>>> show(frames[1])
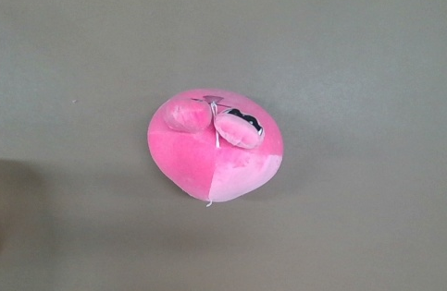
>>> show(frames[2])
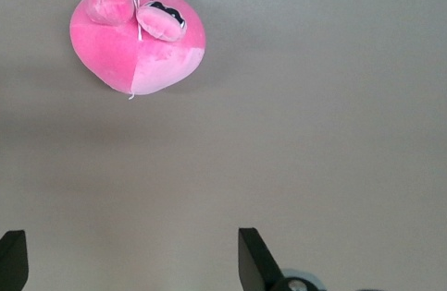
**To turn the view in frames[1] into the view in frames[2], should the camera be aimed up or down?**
down

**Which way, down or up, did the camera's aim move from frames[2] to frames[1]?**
up

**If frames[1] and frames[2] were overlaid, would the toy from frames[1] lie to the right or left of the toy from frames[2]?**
right

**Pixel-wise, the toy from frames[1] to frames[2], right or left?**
left

